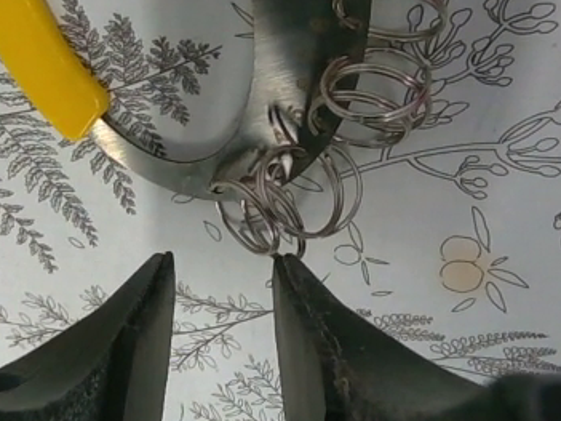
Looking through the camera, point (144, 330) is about 10 centimeters away.
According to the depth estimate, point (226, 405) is 20 centimeters from the camera.
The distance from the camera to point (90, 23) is 14 centimeters.
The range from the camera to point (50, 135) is 16 centimeters.
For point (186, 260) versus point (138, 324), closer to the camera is point (138, 324).
